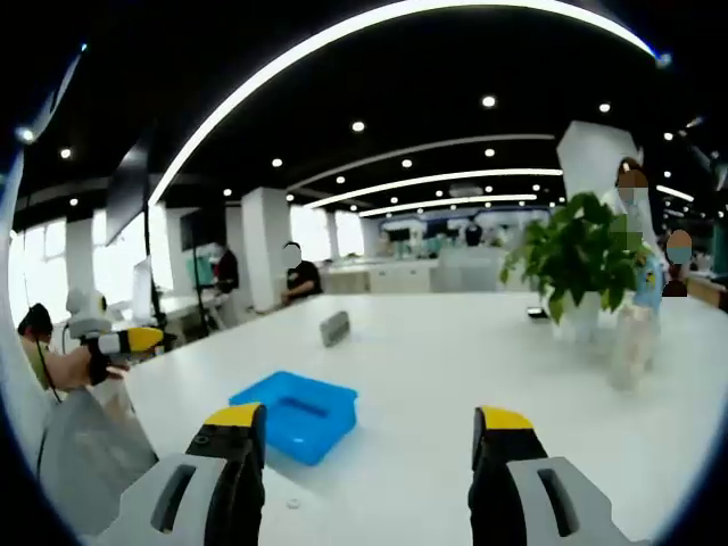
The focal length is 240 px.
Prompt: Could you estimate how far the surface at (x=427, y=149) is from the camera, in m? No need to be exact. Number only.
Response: 3.4

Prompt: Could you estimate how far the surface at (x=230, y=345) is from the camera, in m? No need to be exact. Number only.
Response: 0.7

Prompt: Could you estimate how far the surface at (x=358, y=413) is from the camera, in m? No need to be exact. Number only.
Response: 0.3

